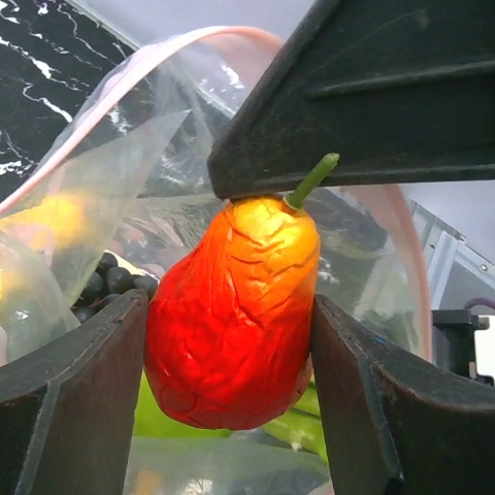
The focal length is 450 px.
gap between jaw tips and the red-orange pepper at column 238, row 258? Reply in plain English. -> The gap from the gripper tips to the red-orange pepper at column 238, row 258 is around 32 millimeters.
